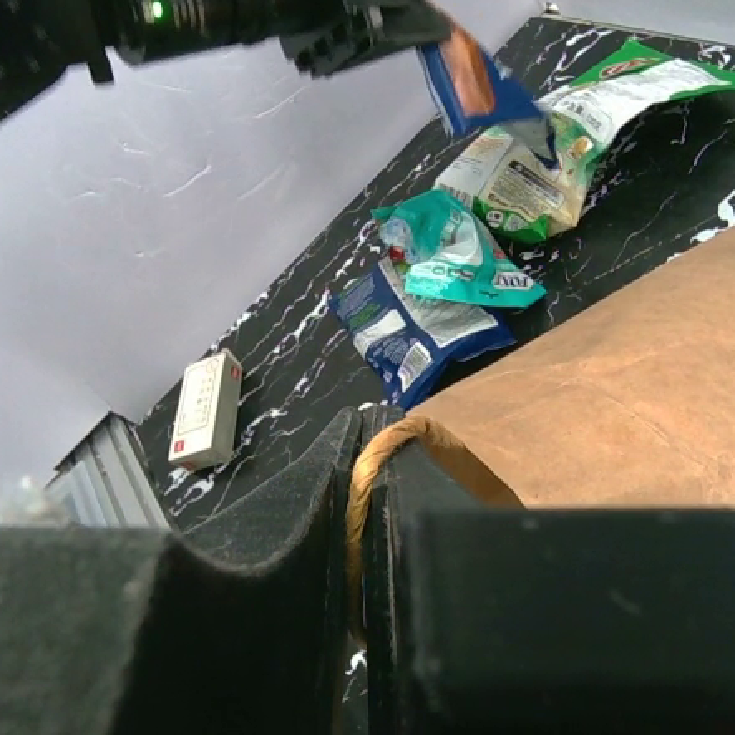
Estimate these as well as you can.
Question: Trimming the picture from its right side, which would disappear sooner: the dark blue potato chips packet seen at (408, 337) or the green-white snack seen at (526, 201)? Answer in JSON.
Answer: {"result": "the green-white snack"}

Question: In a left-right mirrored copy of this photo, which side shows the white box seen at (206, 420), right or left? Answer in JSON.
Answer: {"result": "right"}

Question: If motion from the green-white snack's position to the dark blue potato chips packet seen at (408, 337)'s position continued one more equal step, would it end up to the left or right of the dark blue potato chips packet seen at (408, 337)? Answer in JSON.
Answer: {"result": "left"}

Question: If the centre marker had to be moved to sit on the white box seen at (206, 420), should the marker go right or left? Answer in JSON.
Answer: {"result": "left"}

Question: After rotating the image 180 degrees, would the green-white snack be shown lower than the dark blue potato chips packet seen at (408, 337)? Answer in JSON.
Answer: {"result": "yes"}

